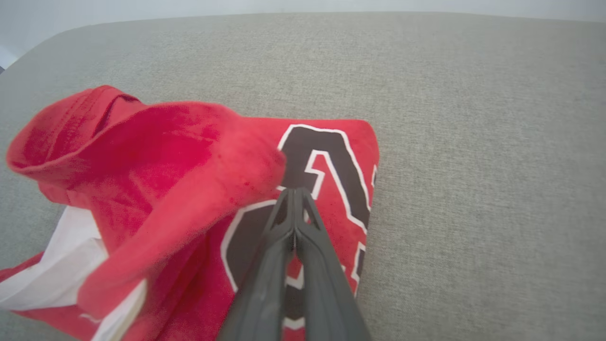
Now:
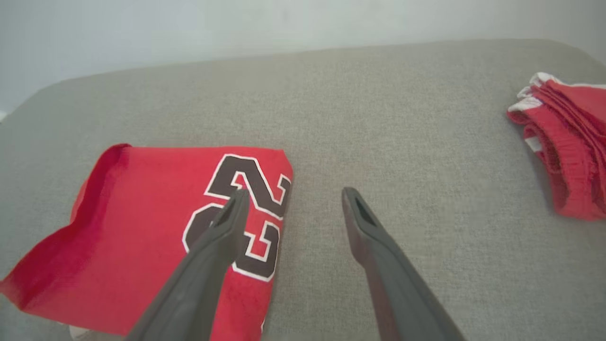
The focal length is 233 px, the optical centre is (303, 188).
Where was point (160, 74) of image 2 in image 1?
[187, 20]
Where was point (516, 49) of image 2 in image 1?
out of view
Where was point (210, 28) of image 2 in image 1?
out of view
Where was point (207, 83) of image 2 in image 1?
[246, 33]
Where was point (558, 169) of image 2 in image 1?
out of view
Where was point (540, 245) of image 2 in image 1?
out of view
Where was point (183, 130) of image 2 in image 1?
[210, 87]
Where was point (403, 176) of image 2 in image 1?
[541, 187]
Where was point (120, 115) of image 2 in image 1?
[133, 62]
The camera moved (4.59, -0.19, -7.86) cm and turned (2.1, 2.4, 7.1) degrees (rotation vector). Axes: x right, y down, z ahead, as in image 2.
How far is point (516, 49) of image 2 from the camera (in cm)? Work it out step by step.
Match in image 1: out of view, so can't triangulate
Depth by eye ≈ 32.1 cm
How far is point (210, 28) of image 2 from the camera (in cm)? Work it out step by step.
Match in image 1: out of view, so can't triangulate
Depth by eye ≈ 50.0 cm
